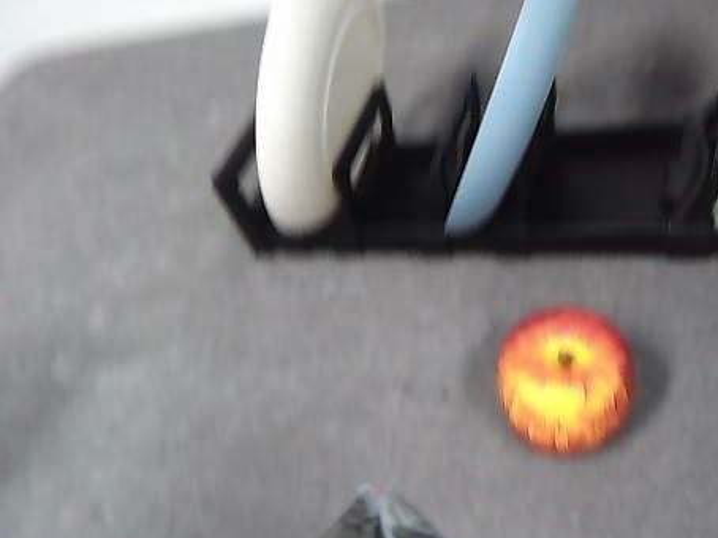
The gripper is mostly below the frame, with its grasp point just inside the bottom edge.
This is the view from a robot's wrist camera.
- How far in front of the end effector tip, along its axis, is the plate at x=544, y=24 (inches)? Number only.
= 10.2
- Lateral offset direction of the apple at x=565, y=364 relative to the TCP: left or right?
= right
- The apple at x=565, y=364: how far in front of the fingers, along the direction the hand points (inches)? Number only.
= 8.4
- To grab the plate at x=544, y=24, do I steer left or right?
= right
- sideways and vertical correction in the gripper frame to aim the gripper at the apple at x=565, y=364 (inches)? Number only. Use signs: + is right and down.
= 3.6, 2.0
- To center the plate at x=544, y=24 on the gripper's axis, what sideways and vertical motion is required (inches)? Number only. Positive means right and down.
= 3.1, -4.1
